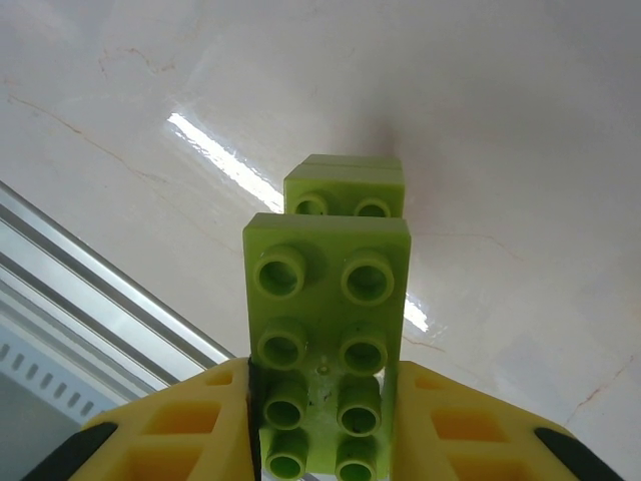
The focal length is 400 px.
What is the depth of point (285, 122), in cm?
17.3
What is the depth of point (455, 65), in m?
0.155
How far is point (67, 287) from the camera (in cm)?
23.0
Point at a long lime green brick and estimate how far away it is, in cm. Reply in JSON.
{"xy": [328, 184], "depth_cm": 10.4}
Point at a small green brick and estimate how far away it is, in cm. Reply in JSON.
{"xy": [316, 159], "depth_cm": 13.0}
